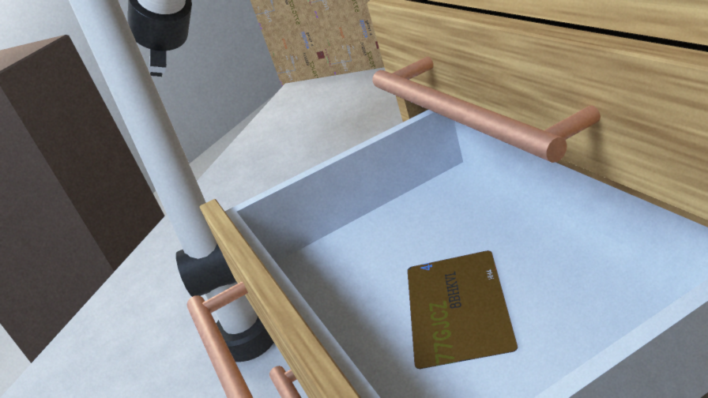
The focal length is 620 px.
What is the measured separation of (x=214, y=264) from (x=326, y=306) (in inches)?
13.20

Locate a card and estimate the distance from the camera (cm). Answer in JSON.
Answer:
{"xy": [458, 311], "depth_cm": 35.2}

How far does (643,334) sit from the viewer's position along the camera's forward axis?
0.240 metres

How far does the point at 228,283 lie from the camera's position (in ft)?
2.343

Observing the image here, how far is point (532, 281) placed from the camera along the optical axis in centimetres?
35.7

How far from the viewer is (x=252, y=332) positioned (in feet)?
2.442

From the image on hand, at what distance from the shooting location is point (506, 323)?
33.4cm

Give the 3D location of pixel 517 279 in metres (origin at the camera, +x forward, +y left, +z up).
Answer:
(0.362, -0.095, -0.046)

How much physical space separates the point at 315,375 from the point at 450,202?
222mm

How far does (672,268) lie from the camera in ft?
1.092

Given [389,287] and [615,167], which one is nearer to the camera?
[615,167]

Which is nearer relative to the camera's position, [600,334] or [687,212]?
[687,212]

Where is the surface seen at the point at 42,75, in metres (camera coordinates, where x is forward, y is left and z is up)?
(1.363, 0.680, 0.270)

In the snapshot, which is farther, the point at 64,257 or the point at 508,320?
the point at 64,257

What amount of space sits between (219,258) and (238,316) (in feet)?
0.278

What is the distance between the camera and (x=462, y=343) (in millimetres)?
331

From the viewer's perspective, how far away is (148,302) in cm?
92.6

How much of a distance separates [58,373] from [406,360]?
0.682 m
